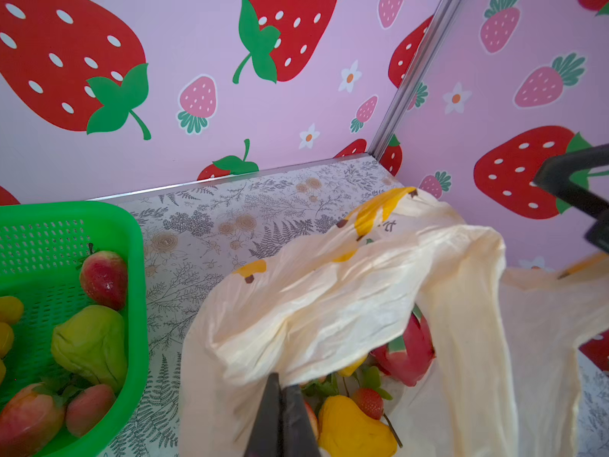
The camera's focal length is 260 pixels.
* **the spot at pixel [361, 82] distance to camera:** 64 centimetres.
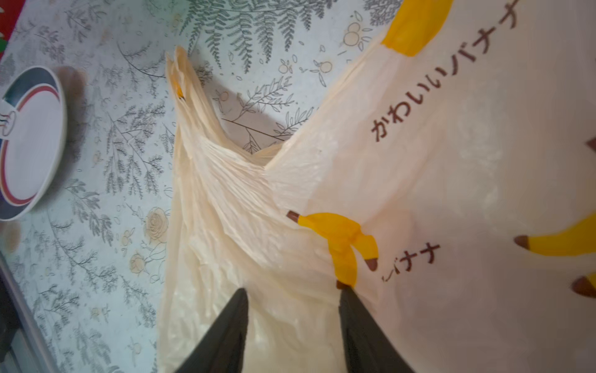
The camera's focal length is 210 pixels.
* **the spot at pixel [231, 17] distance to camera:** 19 centimetres.
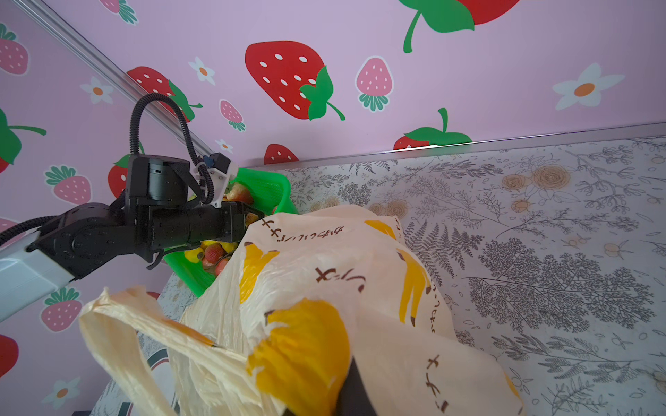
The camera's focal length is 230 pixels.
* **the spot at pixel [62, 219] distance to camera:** 28 centimetres.
